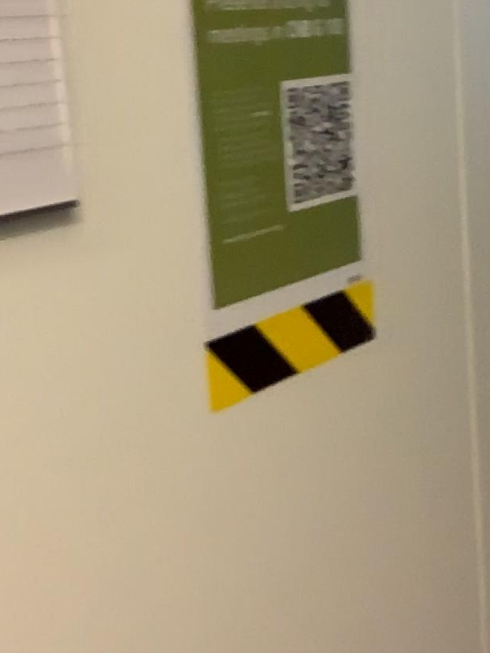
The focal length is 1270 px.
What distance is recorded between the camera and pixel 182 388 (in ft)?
2.73

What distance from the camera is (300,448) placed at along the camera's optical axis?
948mm

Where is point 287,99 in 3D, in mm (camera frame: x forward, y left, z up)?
(899, -31, 162)

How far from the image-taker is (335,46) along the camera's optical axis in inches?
37.1

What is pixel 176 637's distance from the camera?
847 mm

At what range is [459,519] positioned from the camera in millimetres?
1164

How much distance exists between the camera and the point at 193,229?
83cm

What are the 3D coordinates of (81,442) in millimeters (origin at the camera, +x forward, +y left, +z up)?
(762, 96, -68)

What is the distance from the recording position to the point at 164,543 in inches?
32.7

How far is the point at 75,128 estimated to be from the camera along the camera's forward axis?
73cm

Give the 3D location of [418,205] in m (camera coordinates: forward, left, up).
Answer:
(1.06, -0.15, 0.10)

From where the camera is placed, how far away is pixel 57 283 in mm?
735
